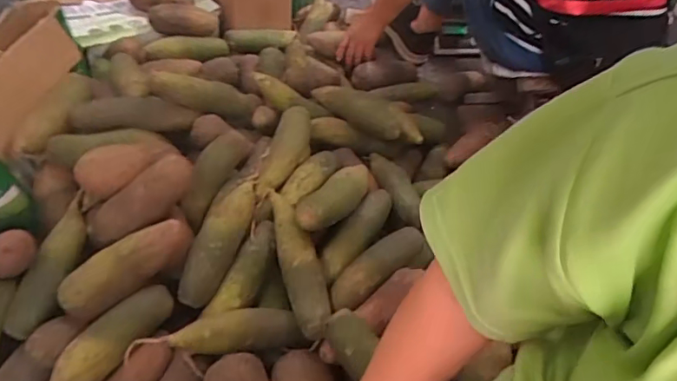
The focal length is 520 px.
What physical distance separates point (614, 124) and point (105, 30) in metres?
1.197

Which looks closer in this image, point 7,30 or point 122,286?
point 122,286

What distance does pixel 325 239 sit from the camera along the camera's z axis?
81.3 cm

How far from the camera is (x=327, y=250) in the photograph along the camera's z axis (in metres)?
0.812

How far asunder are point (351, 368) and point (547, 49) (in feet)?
2.315

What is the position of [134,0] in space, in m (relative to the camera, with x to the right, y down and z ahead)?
(-0.485, -0.452, 1.250)

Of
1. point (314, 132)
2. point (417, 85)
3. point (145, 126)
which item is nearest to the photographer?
point (145, 126)

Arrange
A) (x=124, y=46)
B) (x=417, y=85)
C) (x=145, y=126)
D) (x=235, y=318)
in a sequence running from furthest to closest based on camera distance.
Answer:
(x=417, y=85), (x=124, y=46), (x=145, y=126), (x=235, y=318)

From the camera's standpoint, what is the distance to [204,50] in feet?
4.114

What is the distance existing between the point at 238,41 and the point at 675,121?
1.264 metres

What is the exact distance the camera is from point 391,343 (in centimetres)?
43.3

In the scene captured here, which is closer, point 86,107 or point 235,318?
point 235,318

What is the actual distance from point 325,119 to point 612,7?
56.2 centimetres

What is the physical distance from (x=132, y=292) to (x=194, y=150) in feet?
1.063

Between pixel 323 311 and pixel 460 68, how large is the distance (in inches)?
39.95

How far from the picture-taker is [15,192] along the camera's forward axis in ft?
2.541

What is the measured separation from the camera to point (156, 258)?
2.346 ft

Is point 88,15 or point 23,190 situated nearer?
point 23,190

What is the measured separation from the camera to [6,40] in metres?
0.934

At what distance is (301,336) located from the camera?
727mm

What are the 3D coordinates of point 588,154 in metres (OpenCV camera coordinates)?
(0.103, -0.015, 0.212)

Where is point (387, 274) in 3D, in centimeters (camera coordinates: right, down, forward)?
(7.2, 12.3, 76.7)

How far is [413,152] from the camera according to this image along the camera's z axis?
1074 mm
